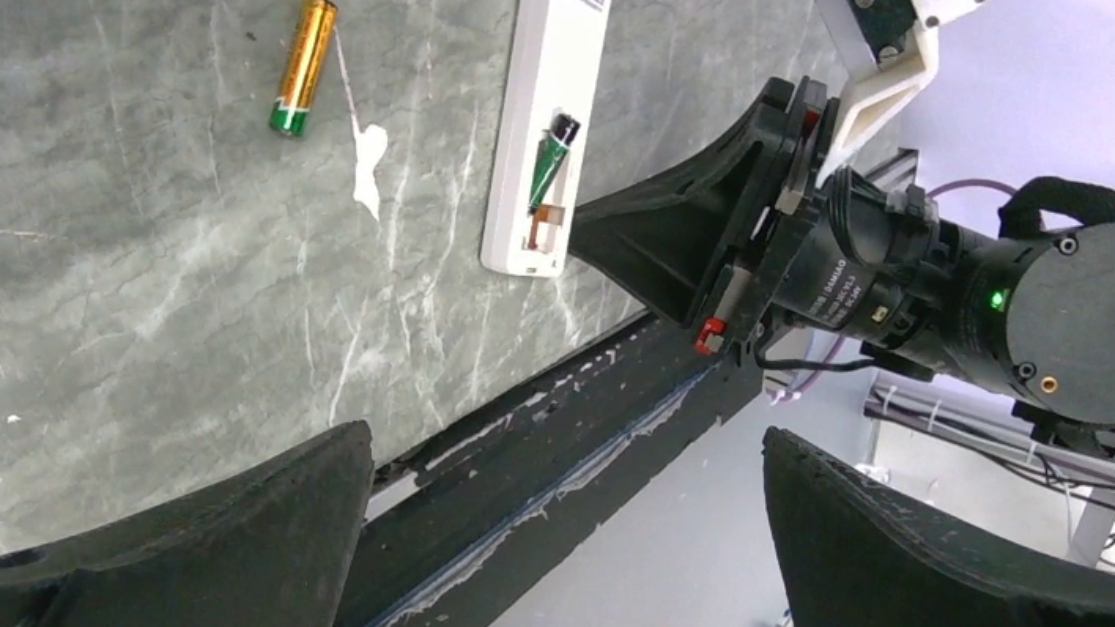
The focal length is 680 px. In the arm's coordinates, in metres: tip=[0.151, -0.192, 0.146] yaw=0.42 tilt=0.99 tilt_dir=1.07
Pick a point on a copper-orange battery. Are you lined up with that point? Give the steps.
Copper-orange battery: at (312, 33)
Going straight down, the gripper lands at: (261, 317)
Offset right in the image ≈ 0.024 m
Offset up in the image ≈ 0.089 m
Image right, in the arm's axes = (cos(yaw), sin(yaw)) = (cos(0.42), sin(0.42)) = (0.913, 0.408)
Image up, in the arm's axes = (-sin(yaw), cos(yaw)) = (-0.408, 0.913)
Move = offset right × image right + offset up × image up = 0.024 × (0.913, 0.408) + 0.089 × (-0.408, 0.913) = (-0.014, 0.091) m
Target = tip + move = (0.151, -0.192) + (-0.014, 0.091) = (0.137, -0.101) m
Distance to move = √((-0.014)² + 0.091²) = 0.092 m
Lined up (within 0.02 m)? 0.092 ≥ 0.02, so no
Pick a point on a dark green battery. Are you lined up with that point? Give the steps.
Dark green battery: at (563, 131)
Going straight down, the gripper lands at: (261, 317)
Offset right in the image ≈ 0.125 m
Offset up in the image ≈ 0.058 m
Image right, in the arm's axes = (cos(yaw), sin(yaw)) = (cos(0.42), sin(0.42)) = (0.913, 0.408)
Image up, in the arm's axes = (-sin(yaw), cos(yaw)) = (-0.408, 0.913)
Move = offset right × image right + offset up × image up = 0.125 × (0.913, 0.408) + 0.058 × (-0.408, 0.913) = (0.090, 0.104) m
Target = tip + move = (0.151, -0.192) + (0.090, 0.104) = (0.241, -0.088) m
Distance to move = √(0.090² + 0.104²) = 0.138 m
Lined up (within 0.02 m)? 0.138 ≥ 0.02, so no
